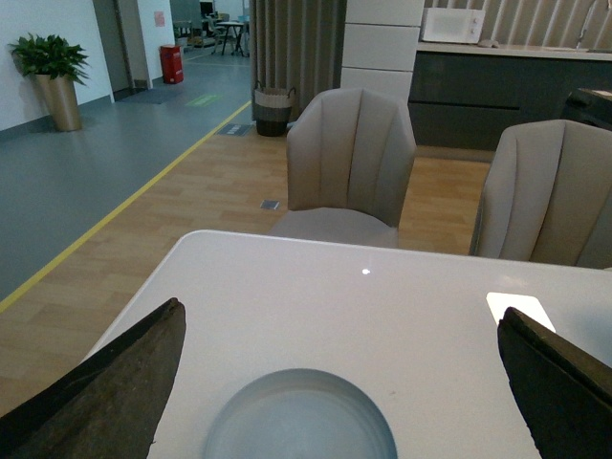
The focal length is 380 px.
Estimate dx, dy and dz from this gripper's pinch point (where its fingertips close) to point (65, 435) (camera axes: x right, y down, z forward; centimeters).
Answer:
(-4.6, 1.0, -4.3)

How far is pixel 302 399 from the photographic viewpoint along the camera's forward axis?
460mm

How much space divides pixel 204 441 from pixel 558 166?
1014mm

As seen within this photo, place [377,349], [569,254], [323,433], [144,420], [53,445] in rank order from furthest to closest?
[569,254], [377,349], [323,433], [144,420], [53,445]

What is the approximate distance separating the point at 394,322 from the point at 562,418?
1.736ft

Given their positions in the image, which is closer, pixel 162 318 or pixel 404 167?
pixel 162 318

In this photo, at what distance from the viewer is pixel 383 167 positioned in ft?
3.691

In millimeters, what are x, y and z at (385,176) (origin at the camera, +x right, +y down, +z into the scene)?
(236, -172, 1125)

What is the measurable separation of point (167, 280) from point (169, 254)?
81 mm

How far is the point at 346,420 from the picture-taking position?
1.418 feet

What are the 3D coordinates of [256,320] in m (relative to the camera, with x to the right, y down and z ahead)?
(-0.075, 0.132, 0.588)

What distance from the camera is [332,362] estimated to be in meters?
0.511

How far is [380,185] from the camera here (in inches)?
45.31

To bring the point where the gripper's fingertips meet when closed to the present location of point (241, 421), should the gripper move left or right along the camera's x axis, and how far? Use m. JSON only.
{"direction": "left", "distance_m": 0.082}

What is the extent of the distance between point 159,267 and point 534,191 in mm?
904

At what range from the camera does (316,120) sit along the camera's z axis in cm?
112.5

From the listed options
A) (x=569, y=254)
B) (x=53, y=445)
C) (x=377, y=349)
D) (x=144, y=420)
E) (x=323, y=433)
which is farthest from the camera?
(x=569, y=254)

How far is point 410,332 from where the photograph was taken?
57.0cm

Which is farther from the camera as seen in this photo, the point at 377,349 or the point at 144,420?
the point at 377,349

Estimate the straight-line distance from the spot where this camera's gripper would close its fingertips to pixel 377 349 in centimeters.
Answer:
46.4

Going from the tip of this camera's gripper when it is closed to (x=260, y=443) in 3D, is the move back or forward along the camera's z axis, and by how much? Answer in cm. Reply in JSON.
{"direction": "forward", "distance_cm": 31.0}

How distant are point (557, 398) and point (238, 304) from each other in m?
0.571

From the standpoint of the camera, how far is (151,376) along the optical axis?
0.081 m

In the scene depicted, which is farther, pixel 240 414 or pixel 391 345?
pixel 391 345

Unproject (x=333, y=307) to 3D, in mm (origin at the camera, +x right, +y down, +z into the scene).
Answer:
(45, 117, 619)

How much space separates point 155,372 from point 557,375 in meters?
0.085

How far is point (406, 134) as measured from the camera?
1058mm
